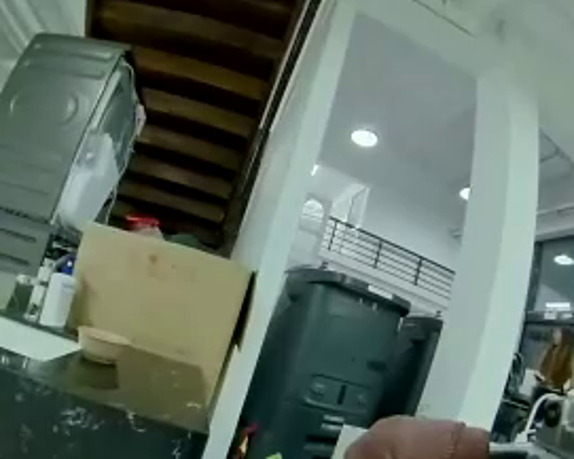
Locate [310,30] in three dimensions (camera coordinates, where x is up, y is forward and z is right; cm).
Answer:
(124.0, 197.1, 17.0)

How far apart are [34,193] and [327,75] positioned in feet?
4.310

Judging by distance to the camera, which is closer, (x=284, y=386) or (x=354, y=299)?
(x=284, y=386)

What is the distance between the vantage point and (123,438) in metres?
0.329

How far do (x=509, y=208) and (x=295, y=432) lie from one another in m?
1.311

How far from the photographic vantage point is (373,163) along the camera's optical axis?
2791 millimetres

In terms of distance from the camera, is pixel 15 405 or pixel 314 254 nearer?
pixel 15 405

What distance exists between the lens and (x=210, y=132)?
2385 millimetres

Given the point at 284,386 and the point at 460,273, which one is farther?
the point at 460,273

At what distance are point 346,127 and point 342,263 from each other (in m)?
1.137

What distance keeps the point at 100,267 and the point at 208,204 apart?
78.77 inches

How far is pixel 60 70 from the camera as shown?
1178 mm

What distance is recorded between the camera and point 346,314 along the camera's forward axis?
53.38 inches

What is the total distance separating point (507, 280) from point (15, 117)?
211.4 centimetres

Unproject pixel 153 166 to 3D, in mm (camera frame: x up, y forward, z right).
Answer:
(552, 2513, -1053)

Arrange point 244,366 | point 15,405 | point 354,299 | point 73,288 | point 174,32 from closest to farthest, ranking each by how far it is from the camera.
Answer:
1. point 15,405
2. point 73,288
3. point 244,366
4. point 354,299
5. point 174,32

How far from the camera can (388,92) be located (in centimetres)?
226.0

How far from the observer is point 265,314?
113.9 centimetres

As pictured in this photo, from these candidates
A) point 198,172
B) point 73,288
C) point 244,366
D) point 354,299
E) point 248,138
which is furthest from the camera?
point 198,172

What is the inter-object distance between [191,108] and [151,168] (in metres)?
0.610

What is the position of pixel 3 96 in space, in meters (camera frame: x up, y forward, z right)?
(0.668, 1.084, -1.165)

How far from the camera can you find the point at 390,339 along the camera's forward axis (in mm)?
1422

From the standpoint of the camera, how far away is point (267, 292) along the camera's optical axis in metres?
1.159
